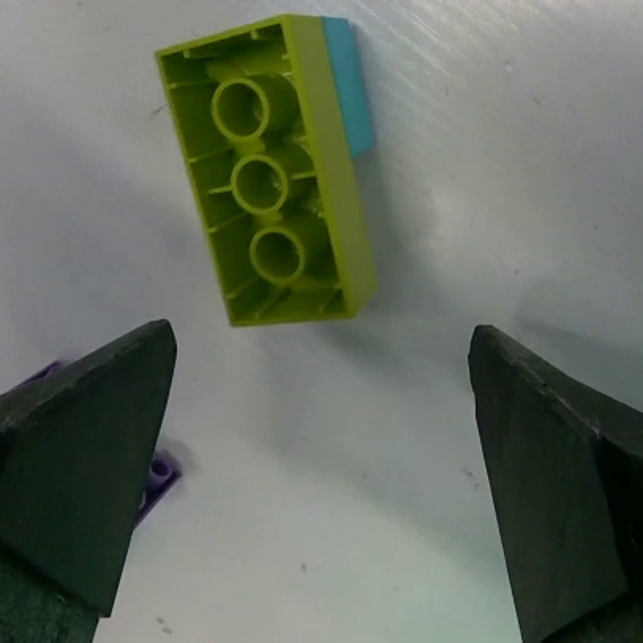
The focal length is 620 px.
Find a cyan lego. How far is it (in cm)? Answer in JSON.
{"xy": [353, 98], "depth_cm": 15.1}
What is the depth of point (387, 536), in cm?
20.5
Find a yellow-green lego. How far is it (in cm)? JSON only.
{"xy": [274, 209], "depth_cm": 13.1}
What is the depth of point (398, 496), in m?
0.198
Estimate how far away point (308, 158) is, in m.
0.133
